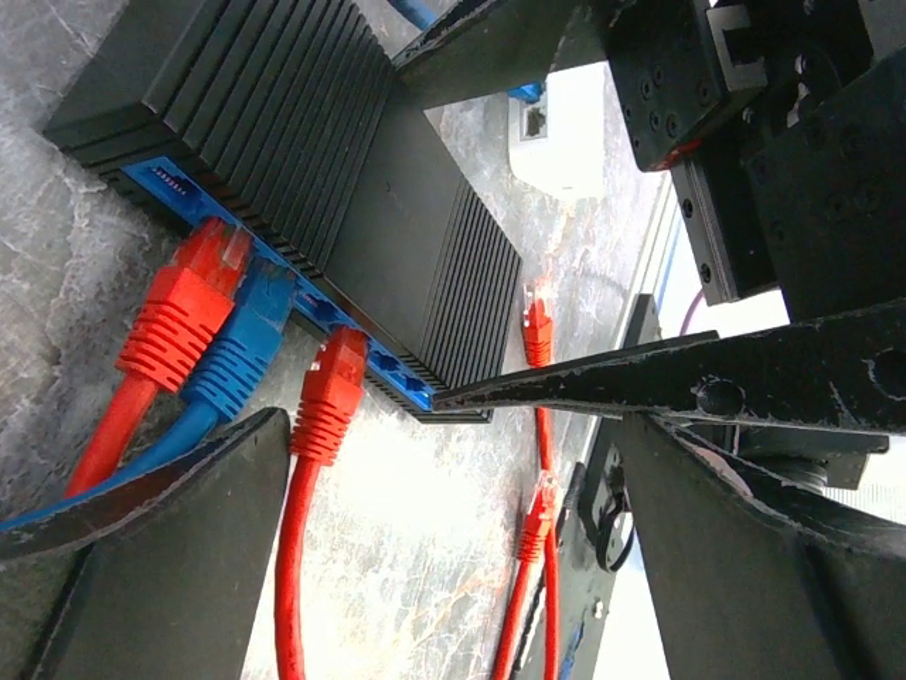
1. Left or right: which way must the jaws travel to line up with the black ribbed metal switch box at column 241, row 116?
left
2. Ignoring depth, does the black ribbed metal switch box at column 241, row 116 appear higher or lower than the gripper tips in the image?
higher
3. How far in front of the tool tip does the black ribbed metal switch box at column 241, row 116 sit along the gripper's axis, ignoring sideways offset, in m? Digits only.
0.026
